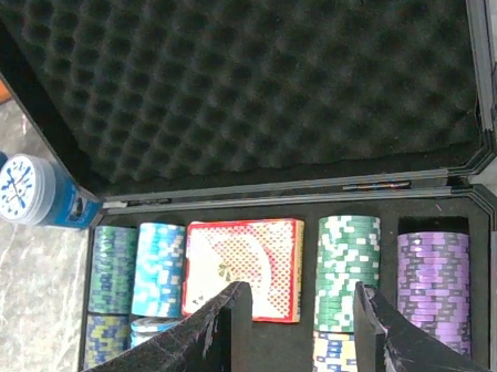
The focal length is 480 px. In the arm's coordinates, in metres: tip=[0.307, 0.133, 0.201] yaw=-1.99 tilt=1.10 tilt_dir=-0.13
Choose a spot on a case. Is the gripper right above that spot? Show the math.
Case: pixel (235, 95)
Going straight down, the gripper lands at: (422, 298)
Error right in the picture: about -0.114 m
Error up in the picture: about 0.130 m
Picture right, in the arm's axes = (cos(yaw), sin(yaw)) = (cos(-1.99), sin(-1.99)) = (-0.407, -0.913)
Picture up, in the arm's axes = (-sin(yaw), cos(yaw)) = (0.913, -0.407)
Move = error right * picture right + error up * picture up = -0.114 * (-0.407, -0.913) + 0.130 * (0.913, -0.407) = (0.165, 0.051) m
New position = tip + move = (0.307, 0.133) + (0.165, 0.051) = (0.472, 0.184) m
Distance to move = sqrt(0.165^2 + 0.051^2) = 0.173 m
Lined up (within 0.02 m)? 0.173 >= 0.02, so no
